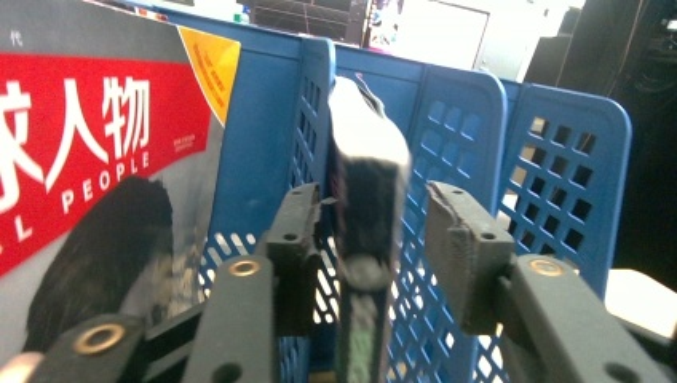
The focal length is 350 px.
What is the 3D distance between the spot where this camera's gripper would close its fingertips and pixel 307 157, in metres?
0.068

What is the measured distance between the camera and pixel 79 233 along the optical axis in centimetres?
10.6

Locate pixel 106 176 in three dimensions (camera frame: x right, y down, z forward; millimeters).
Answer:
(-80, -5, 118)

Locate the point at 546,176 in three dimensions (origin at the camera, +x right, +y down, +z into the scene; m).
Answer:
(0.139, -0.010, 0.229)

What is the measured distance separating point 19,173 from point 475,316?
0.112m

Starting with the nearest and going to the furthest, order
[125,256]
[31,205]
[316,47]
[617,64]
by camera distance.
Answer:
[31,205] < [125,256] < [316,47] < [617,64]

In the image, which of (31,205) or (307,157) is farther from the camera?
(307,157)

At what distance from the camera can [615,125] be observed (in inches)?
7.42

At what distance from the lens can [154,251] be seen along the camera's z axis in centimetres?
16.5

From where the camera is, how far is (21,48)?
0.261ft

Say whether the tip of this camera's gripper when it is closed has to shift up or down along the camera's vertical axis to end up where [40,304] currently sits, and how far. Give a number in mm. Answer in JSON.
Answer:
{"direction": "down", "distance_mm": 24}

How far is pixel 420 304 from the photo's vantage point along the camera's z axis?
223 millimetres

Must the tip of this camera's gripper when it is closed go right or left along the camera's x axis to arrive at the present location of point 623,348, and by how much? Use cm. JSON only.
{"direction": "right", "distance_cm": 3.1}

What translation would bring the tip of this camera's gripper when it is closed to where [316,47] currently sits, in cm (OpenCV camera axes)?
(-2.1, -7.5, 5.2)

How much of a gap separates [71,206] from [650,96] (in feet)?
5.849

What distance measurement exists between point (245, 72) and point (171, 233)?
100mm

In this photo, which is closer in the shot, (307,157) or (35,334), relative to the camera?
(35,334)

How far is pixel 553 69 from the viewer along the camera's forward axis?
6.038 ft

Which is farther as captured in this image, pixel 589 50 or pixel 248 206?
pixel 589 50

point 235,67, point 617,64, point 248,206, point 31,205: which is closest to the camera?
point 31,205

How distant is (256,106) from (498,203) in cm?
19.3

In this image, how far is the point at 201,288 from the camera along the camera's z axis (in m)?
0.254

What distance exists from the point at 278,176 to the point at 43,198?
148mm

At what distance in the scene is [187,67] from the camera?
0.164 metres

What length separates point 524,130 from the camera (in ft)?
0.816

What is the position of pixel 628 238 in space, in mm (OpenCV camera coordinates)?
(1196, 198, 1413)

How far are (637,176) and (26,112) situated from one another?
182.5cm
